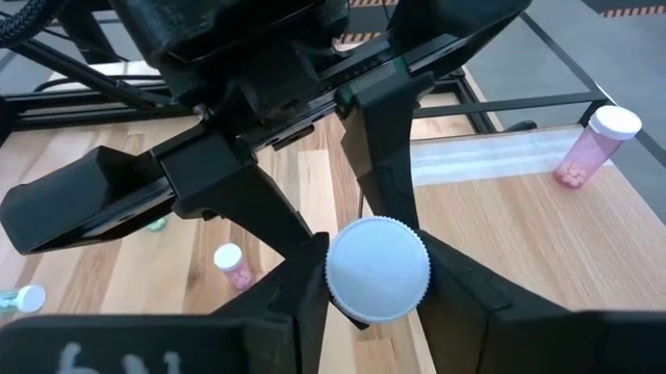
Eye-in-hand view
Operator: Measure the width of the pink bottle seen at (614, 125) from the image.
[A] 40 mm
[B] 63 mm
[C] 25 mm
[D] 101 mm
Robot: [C]
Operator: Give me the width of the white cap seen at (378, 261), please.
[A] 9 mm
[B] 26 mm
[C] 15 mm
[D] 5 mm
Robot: [B]
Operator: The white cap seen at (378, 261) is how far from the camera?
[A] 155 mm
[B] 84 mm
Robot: [B]
